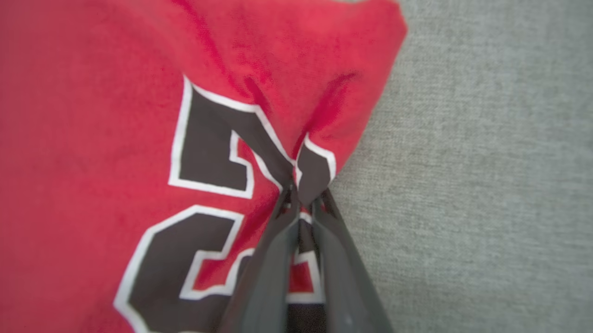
### Distance of pixel [447, 147] from the lens? Tell me briefly.
The distance between the lens and pixel [447, 147] is 0.088 m.

### Distance of pixel [464, 165] from the lens? Tell me briefly.
The distance between the lens and pixel [464, 165] is 0.087 m.

### Distance of pixel [449, 190] from the lens? Tell me briefly.
The distance between the lens and pixel [449, 190] is 0.086 m.

### Distance of pixel [419, 288] from the lens? Tell me briefly.
The distance between the lens and pixel [419, 288] is 0.085 m.

